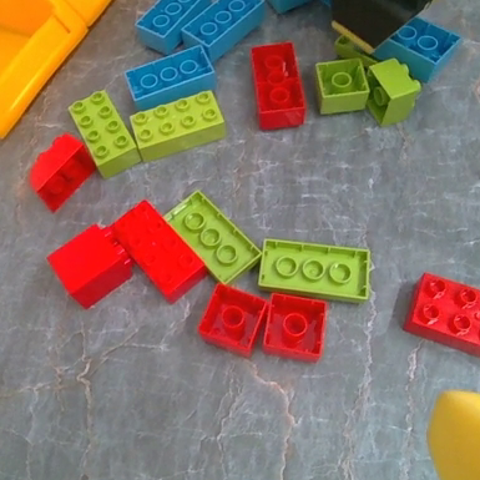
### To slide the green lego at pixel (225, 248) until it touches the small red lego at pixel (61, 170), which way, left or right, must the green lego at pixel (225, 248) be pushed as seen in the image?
left

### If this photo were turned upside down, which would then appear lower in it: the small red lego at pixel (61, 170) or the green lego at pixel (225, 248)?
the small red lego

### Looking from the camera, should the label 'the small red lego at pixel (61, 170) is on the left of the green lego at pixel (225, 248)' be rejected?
no

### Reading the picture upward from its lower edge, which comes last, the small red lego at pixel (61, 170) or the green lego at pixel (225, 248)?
the small red lego

